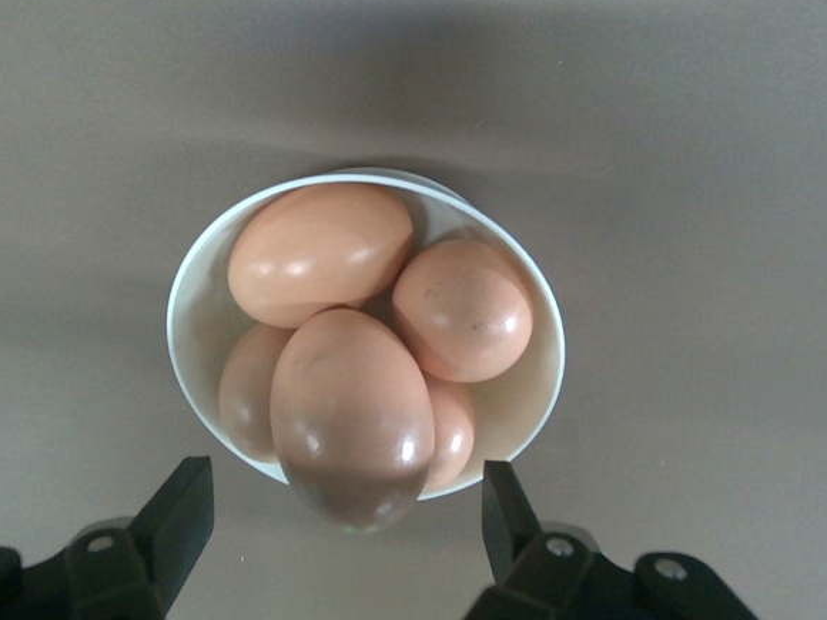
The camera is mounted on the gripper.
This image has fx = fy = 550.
How close are the fingertips to the topmost egg at pixel x=350, y=414, distance-wise? Use centimeters. Leave out the unit.
3.3

